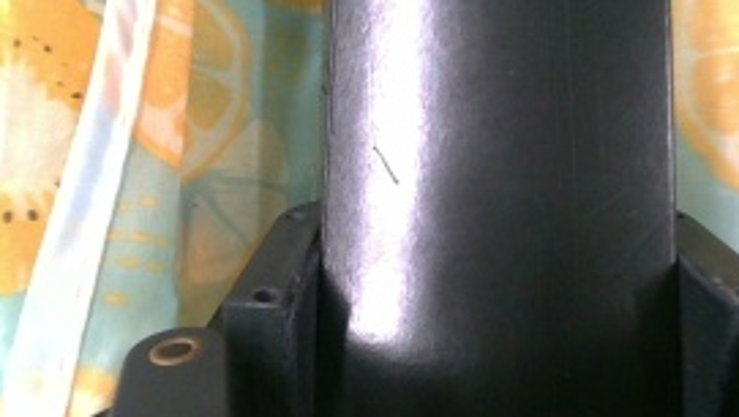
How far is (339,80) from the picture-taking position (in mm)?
85

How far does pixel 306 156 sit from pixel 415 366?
0.07 m

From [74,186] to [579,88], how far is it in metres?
0.07

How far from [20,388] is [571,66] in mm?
85

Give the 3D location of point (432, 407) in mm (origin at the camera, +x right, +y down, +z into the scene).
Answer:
(8, 26, 77)

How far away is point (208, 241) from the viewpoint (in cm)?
11.1

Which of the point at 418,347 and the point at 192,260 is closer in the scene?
the point at 418,347

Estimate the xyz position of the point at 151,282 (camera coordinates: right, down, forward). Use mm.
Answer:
(-31, 11, 88)

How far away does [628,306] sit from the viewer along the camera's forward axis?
0.07m

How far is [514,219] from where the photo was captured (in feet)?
0.25

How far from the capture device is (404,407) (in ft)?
0.25

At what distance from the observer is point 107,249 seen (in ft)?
0.28

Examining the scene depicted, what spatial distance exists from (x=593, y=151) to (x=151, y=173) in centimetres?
6.3

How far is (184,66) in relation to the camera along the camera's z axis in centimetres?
9.5

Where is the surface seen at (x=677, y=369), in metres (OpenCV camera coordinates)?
(0.041, 0.021, 0.075)

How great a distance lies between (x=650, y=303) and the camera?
0.247 ft

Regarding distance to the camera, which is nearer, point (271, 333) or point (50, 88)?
point (271, 333)

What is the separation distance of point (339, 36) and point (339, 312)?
1.53 inches

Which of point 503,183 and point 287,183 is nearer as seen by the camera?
point 503,183

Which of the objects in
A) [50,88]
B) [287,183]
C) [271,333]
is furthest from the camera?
[287,183]

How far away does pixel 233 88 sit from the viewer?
0.396ft

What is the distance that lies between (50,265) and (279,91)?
2.44 inches

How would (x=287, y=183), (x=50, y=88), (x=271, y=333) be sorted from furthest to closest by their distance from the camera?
(x=287, y=183)
(x=50, y=88)
(x=271, y=333)
